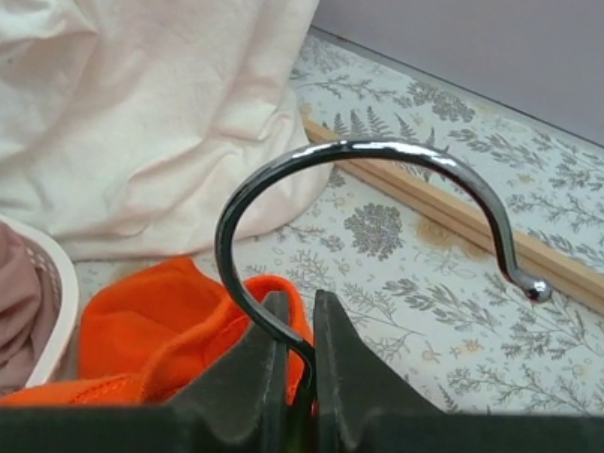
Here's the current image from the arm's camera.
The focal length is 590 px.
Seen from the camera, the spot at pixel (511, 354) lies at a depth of 0.51 meters.
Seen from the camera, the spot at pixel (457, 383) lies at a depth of 0.50 meters.
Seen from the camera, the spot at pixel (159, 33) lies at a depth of 0.50 meters.
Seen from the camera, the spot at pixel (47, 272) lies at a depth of 0.46 meters.
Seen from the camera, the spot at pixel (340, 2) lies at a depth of 0.69 meters.
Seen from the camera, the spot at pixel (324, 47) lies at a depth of 0.69 meters.
